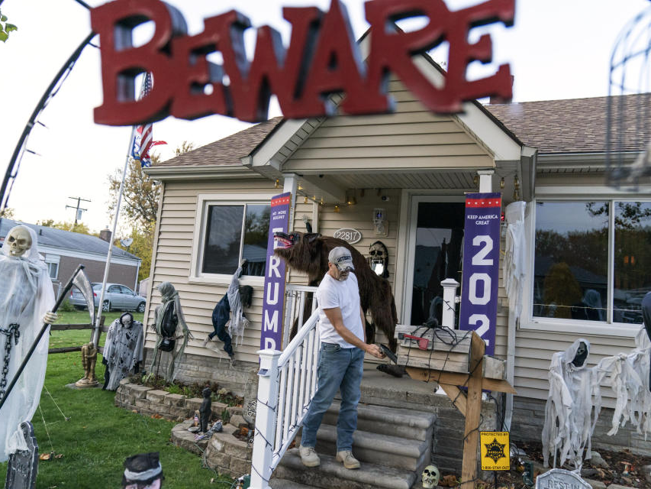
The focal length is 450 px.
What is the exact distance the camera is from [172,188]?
28.8 feet

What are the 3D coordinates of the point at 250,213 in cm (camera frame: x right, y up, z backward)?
(-135, 56, -817)

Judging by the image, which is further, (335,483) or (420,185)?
(420,185)

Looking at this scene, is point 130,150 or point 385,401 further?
point 130,150

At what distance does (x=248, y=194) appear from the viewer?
8048 mm

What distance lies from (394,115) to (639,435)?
480 centimetres

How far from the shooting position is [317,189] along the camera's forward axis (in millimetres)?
6530

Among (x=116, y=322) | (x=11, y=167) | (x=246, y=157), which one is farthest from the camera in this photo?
(x=116, y=322)

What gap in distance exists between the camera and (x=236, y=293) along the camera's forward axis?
7.54 meters

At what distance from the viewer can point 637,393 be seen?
4.23 meters

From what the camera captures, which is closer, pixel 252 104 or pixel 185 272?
pixel 252 104

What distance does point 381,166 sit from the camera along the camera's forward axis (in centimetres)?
525

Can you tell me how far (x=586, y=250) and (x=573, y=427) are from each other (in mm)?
2744

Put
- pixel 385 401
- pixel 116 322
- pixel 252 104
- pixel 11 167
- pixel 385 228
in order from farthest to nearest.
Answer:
1. pixel 116 322
2. pixel 385 228
3. pixel 385 401
4. pixel 11 167
5. pixel 252 104

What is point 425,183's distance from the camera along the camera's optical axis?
642 cm

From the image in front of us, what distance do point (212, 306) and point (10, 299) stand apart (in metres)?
4.01

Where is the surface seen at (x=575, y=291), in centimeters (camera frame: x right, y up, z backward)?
(339, -64, -599)

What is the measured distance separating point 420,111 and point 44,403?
22.3 feet

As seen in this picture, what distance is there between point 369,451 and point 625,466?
9.85 ft

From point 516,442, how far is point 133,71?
5.85 metres

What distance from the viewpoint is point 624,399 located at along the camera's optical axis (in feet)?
13.8

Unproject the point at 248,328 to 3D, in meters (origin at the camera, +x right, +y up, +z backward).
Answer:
(-1.29, -1.41, -7.60)

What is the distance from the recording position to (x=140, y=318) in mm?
19956
